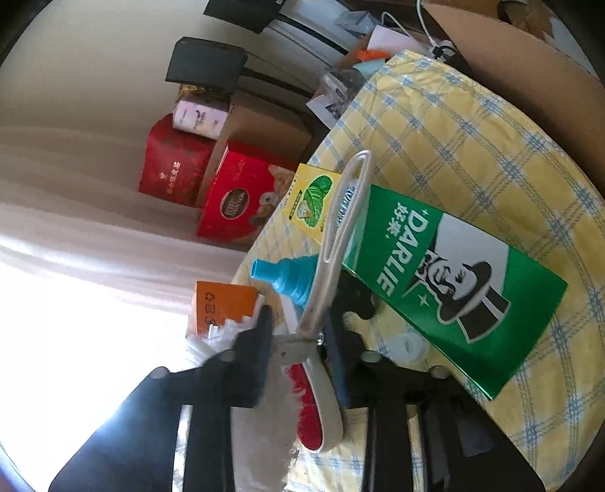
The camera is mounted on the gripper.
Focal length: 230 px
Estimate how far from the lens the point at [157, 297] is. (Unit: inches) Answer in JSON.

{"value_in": 19.1}

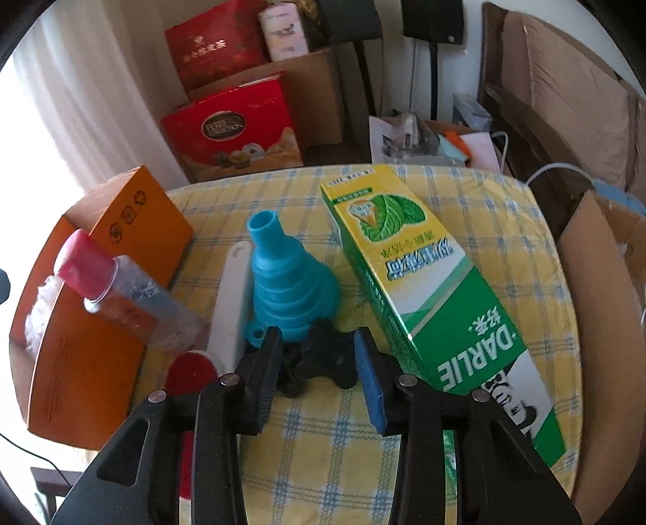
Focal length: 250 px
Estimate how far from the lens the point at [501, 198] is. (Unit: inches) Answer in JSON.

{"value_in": 7.5}

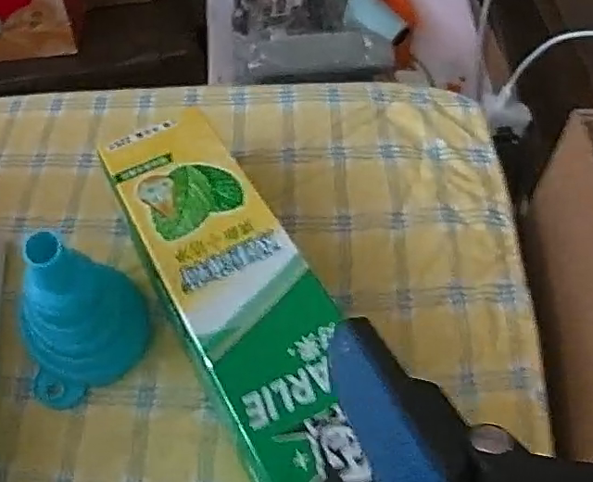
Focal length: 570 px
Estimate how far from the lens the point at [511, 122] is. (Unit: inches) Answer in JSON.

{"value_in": 20.9}

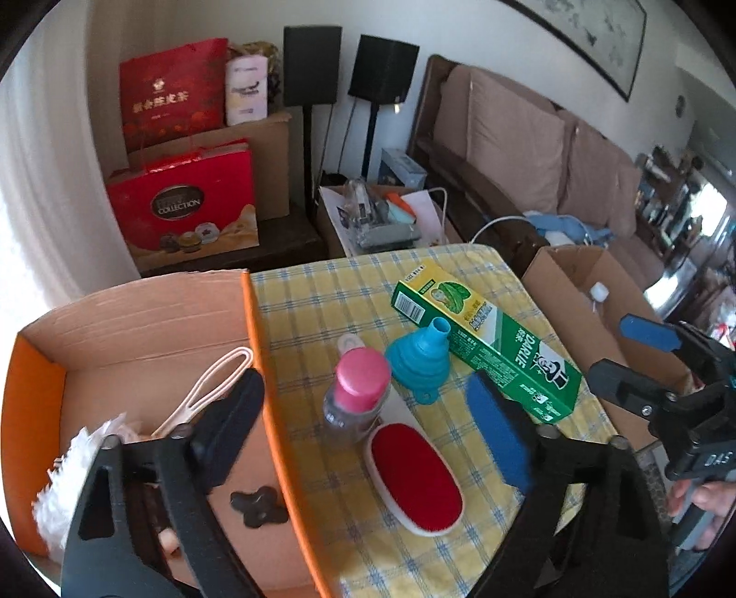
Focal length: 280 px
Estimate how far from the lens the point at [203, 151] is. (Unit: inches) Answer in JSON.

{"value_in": 17.1}

